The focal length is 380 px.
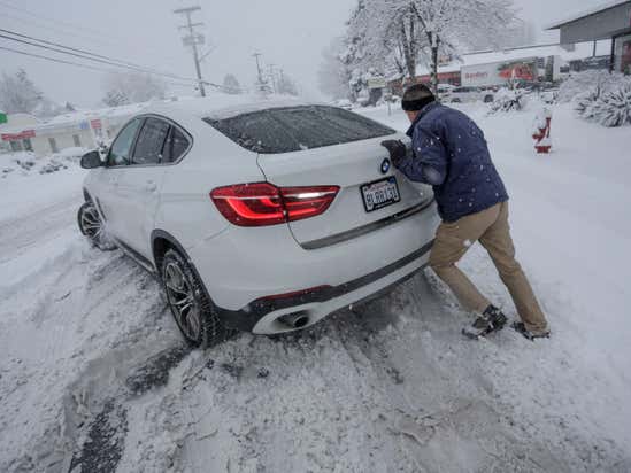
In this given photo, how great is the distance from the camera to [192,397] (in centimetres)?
233

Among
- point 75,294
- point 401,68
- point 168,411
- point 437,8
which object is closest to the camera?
point 168,411

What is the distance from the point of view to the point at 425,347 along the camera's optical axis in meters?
2.63

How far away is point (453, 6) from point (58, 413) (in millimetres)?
22396

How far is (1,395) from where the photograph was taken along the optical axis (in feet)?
8.34

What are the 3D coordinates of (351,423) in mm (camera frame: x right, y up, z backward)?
(192, -1017, -2093)

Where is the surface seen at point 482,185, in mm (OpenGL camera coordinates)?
(1044, 322, -2456)

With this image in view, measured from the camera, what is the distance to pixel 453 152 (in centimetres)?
240

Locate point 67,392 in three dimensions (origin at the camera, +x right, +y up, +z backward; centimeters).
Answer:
(-166, -104, -247)

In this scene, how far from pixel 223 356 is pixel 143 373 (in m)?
0.55

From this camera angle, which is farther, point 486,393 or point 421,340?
point 421,340

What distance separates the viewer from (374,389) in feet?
7.56

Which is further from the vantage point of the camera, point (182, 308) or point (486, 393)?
point (182, 308)

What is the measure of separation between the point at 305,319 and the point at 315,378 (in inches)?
21.1

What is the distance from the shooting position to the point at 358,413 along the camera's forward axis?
2.14 m

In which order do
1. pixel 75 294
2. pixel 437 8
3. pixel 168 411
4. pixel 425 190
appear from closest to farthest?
pixel 168 411 < pixel 425 190 < pixel 75 294 < pixel 437 8

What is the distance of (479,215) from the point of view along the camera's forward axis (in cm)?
248

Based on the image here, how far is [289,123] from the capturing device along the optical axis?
2.58 m

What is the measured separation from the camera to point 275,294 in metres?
2.01

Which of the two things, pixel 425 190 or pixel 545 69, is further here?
pixel 545 69

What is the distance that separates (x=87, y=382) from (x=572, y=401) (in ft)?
9.80

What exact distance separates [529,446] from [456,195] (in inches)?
55.1

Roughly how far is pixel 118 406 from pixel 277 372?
39.3 inches
